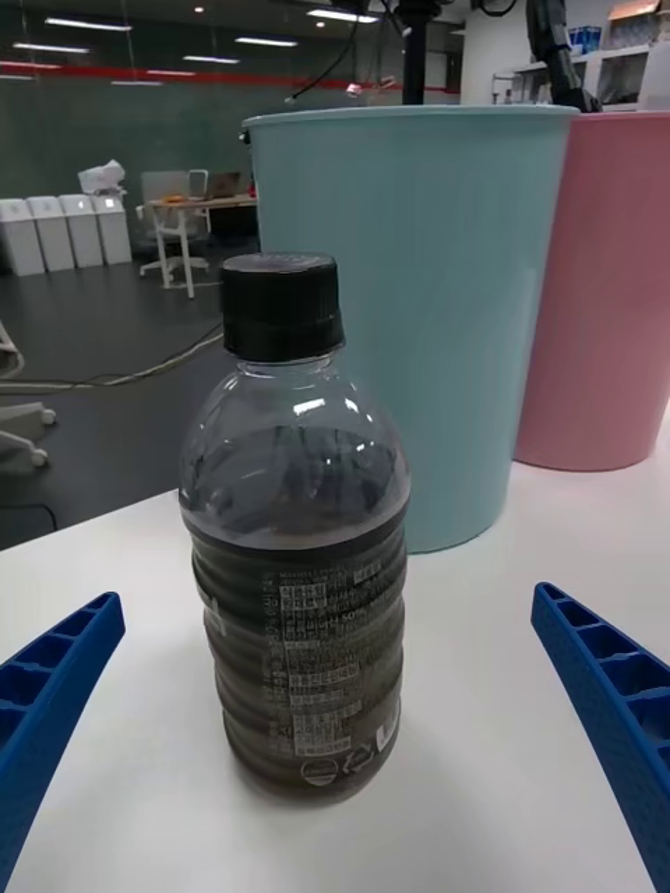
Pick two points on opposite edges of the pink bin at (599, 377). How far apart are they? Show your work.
Actual span: about 21.8 cm
Edge pixels: (584, 469), (645, 113)
Span in the image = sqrt((645 - 584)^2 + (469 - 113)^2) = 361 px
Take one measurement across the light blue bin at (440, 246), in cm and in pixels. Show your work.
Actual span: about 21.8 cm
Edge pixels: (411, 106), (411, 549)
Span in the image = 549 - 106 = 443 px
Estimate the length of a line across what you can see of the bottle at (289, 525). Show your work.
Actual span: about 5.9 cm
Edge pixels: (186, 525), (401, 525)
Span in the image = 401 - 186 = 215 px
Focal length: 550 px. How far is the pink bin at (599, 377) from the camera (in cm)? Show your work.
Depth = focal length * actual span / span in the image = 550 * 21.8 / 361 = 33.2 cm
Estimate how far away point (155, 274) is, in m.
5.389
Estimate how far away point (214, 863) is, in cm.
17.9
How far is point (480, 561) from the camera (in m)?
0.312
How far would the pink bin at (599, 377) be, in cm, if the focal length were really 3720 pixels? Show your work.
Depth = focal length * actual span / span in the image = 3720 * 21.8 / 361 = 224.6 cm
